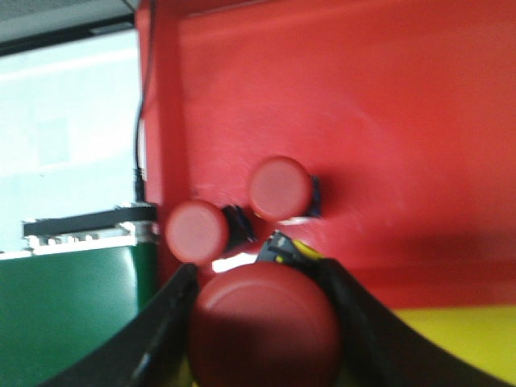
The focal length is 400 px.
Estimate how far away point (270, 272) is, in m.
0.09
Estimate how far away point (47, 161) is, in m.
0.35
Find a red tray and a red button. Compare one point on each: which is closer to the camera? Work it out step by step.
Red tray: at (388, 96), depth ≈ 29.5 cm
Red button: at (280, 183), depth ≈ 22.6 cm
Depths: 22.6 < 29.5
Closer: red button
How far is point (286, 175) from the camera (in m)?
0.23
